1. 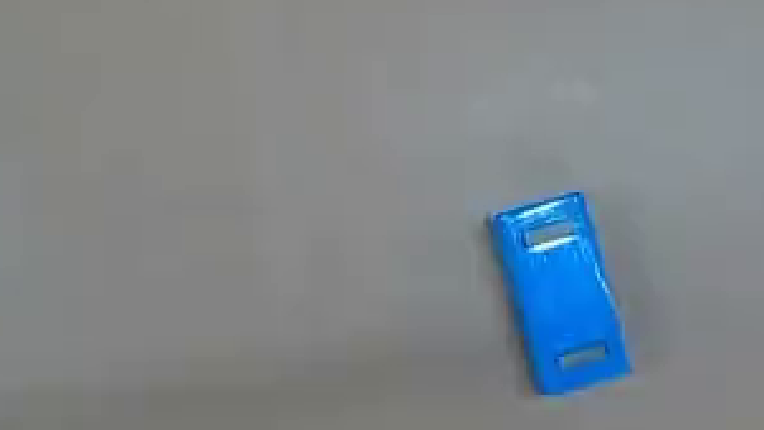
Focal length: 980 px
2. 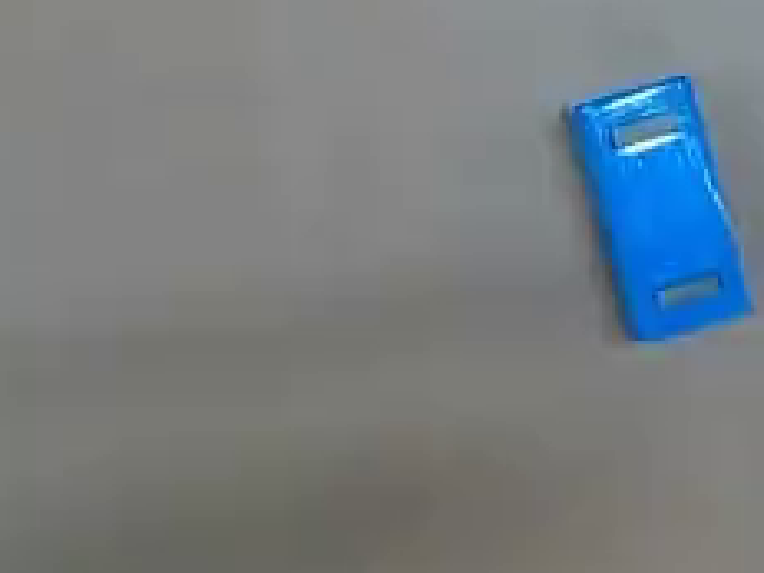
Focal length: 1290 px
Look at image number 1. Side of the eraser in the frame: right.
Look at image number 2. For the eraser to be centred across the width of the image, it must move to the left.
